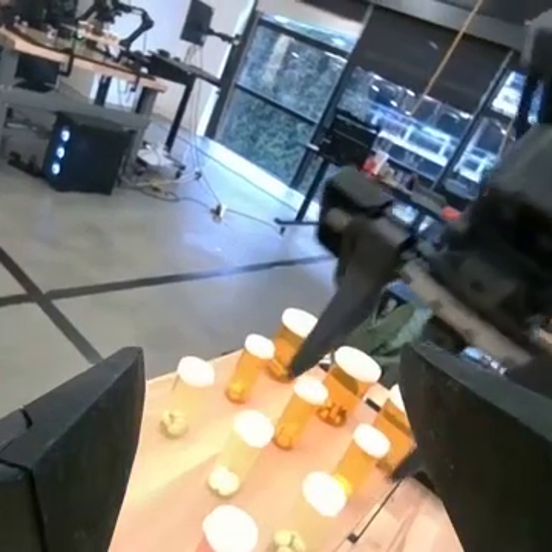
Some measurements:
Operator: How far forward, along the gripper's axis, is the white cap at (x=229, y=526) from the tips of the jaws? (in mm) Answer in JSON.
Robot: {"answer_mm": 101}
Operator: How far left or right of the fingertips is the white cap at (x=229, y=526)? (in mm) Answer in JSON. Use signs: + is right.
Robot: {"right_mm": -9}
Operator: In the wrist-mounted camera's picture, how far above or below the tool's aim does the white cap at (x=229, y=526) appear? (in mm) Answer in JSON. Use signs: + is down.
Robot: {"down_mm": 152}
